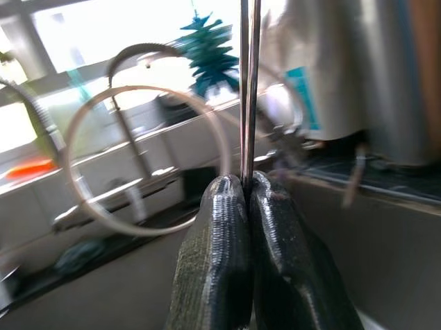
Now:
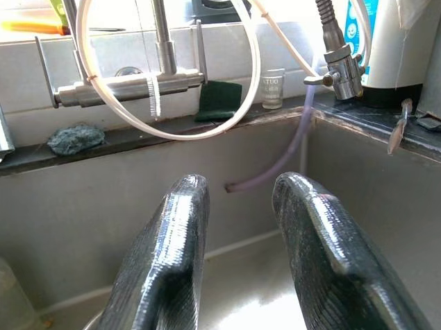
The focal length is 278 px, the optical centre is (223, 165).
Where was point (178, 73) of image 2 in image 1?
[153, 176]
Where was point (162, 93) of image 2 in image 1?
[145, 196]
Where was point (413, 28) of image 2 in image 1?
[339, 89]
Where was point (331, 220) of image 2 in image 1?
on the gripper
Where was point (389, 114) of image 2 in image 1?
[349, 160]
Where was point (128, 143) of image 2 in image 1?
[124, 247]
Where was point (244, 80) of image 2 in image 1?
[216, 161]
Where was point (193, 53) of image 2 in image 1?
[165, 154]
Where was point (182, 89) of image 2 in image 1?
[161, 187]
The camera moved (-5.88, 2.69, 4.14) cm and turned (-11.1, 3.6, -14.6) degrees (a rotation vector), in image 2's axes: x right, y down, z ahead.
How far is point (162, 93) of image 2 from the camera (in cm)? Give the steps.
Same point in image 1: (145, 196)
Lens distortion: small
Without the rotation = (145, 196) rotated by (11.1, -3.6, 14.6) degrees = (127, 119)
Shift in x = 127 - 162 = -35 px
Pixels from centre = 127 - 223 = -96 px
Depth = (focal length * move right - pixels from centre * move ahead) / shift = (278 * (-5.88) - (-96) * 4.14) / (-35) = (-1634.64 - (-397.44)) / (-35) = -1237.2 / (-35) = 35.3 cm
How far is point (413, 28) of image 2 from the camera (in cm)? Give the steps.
Same point in image 1: (339, 89)
Lens distortion: small
Without the rotation = (339, 89) rotated by (11.1, -3.6, 14.6) degrees = (348, 63)
Shift in x = 348 - 413 = -65 px
Pixels from centre = 348 - 223 = 125 px
Depth = (focal length * move right - pixels from centre * move ahead) / shift = (278 * (-5.88) - 125 * 4.14) / (-65) = (-1634.64 - 517.5) / (-65) = -2152.14 / (-65) = 33.1 cm
